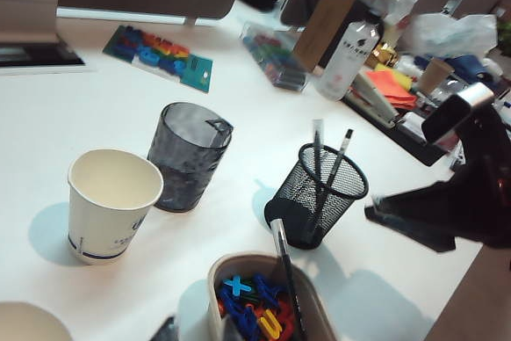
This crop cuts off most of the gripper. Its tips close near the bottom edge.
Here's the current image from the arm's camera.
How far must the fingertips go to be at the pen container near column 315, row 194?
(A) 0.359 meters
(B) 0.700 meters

(A) 0.359 meters

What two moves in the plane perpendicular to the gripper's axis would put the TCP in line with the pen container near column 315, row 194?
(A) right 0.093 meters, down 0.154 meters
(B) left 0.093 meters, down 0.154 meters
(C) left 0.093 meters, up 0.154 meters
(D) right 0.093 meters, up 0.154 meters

(A) right 0.093 meters, down 0.154 meters

